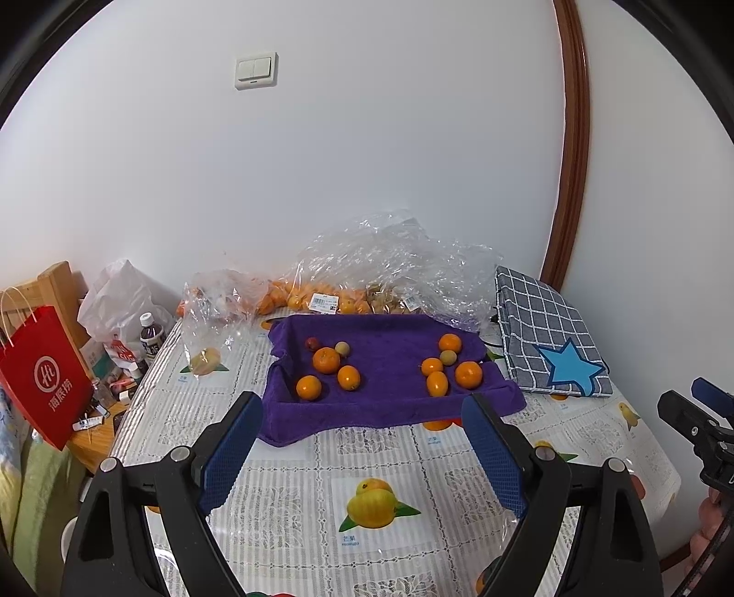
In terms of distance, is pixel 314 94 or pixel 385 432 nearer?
pixel 385 432

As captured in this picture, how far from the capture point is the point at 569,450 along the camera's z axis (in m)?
0.296

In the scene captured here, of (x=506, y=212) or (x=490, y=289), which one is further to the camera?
(x=506, y=212)

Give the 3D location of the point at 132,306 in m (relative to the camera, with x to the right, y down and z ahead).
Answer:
(-0.504, -0.027, 0.467)

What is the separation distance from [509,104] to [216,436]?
0.797 metres

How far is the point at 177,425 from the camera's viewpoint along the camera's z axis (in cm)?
31.0

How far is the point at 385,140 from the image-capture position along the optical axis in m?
0.513

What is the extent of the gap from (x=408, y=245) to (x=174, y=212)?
21.54 inches

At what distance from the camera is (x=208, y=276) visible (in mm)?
487

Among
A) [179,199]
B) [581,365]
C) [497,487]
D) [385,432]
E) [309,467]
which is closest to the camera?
[497,487]

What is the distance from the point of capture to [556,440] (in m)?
0.317

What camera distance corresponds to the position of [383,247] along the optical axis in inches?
23.17

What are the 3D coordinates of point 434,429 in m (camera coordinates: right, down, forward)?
(0.097, 0.148, 0.351)

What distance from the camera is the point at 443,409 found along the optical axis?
357mm

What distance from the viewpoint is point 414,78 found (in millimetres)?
436

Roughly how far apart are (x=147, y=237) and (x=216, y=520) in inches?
25.77

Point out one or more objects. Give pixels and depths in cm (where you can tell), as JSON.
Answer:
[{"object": "pale green fruit", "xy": [447, 357], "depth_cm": 44.2}, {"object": "bottle", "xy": [151, 337], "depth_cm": 46.4}, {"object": "small red fruit", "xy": [312, 343], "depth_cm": 45.9}, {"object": "purple towel", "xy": [390, 391], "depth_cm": 40.2}, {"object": "red paper bag", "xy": [41, 372]}]

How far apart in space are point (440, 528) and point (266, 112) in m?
0.740
